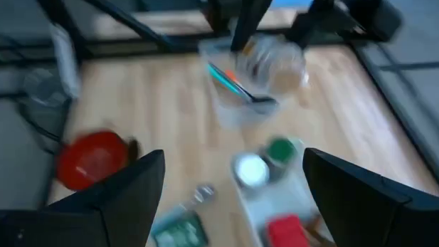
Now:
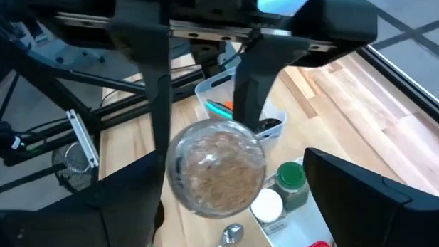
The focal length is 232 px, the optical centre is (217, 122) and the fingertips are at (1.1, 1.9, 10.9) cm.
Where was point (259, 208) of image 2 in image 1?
[244, 170]
